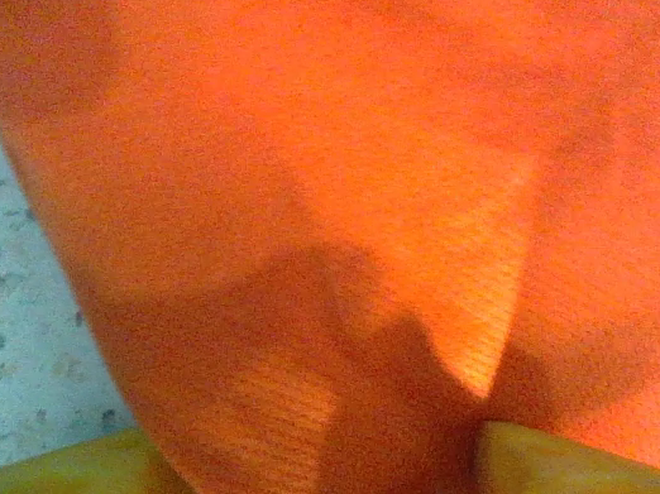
Question: How far left/right must the TCP travel to sit in line with the orange cloth at column 372, row 209? Report lengths in centimetres.
Answer: right: 0.7 cm

Question: What's the along-axis gap between the gripper tips and the orange cloth at column 372, row 209? Report lengths in centimetres.
Answer: about 1.9 cm

Question: Up or down, going by the wrist camera, to point the end effector at the orange cloth at column 372, row 209?
Answer: up

